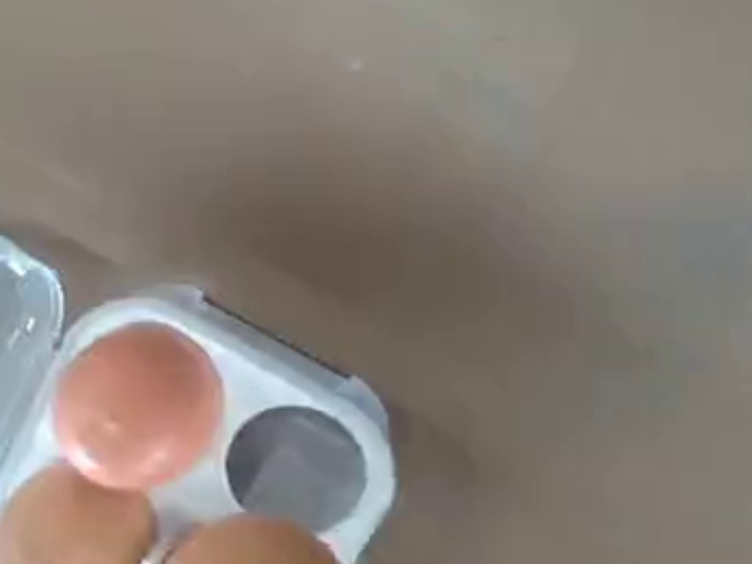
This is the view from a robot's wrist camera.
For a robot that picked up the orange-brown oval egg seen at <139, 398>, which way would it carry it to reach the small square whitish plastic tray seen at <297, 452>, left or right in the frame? right
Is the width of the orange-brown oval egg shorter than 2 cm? No
